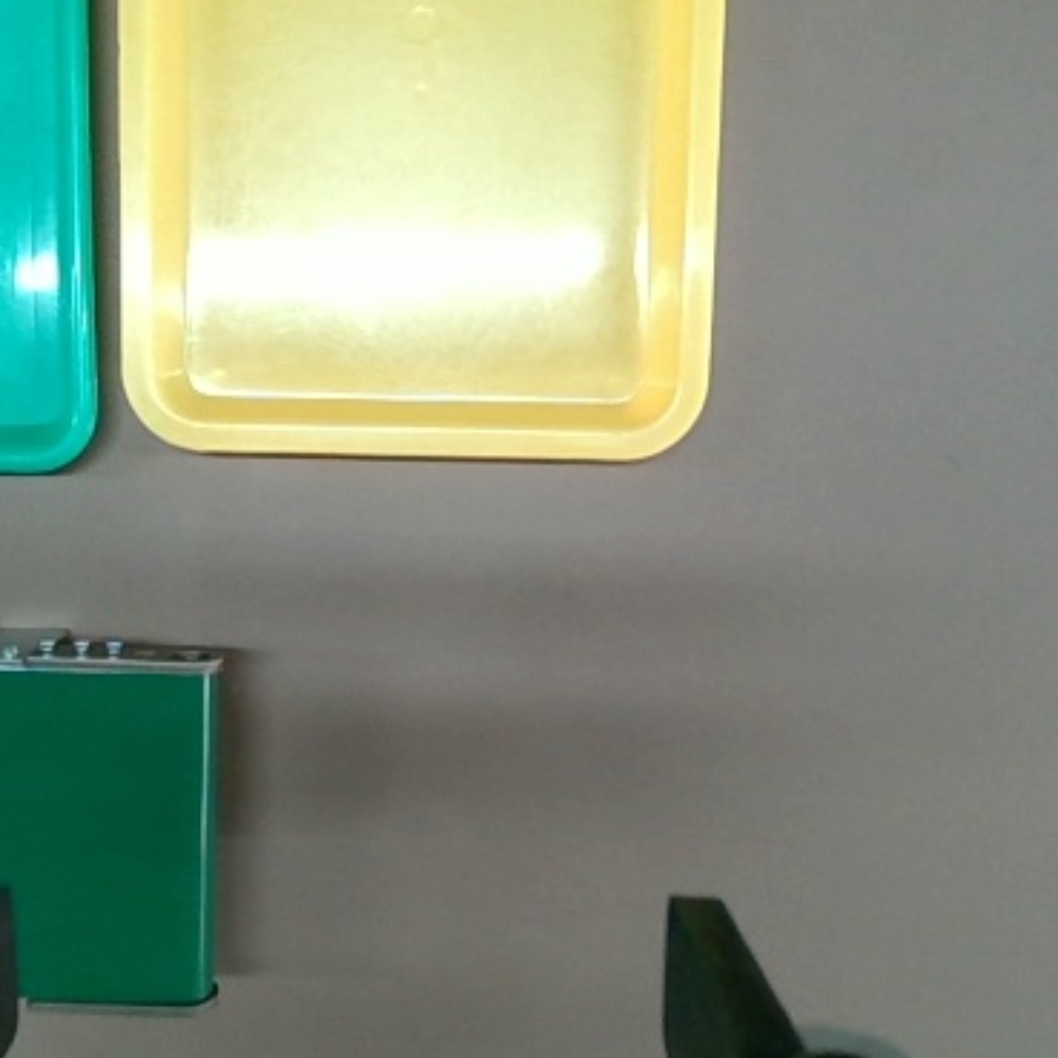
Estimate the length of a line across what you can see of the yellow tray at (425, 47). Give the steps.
True size ≈ 26.6 cm
Edge pixels: (121, 141), (718, 141)
Apparent size = 718 − 121 = 597 px
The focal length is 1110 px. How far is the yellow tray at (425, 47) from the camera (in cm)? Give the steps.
Distance from the camera = focal length × true size ÷ apparent size = 1110 × 26.6 ÷ 597 = 49.5 cm
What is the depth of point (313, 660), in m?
0.539
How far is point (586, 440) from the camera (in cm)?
50.6
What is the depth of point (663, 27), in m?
0.504
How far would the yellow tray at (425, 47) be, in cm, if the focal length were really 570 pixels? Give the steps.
Distance from the camera = focal length × true size ÷ apparent size = 570 × 26.6 ÷ 597 = 25.4 cm
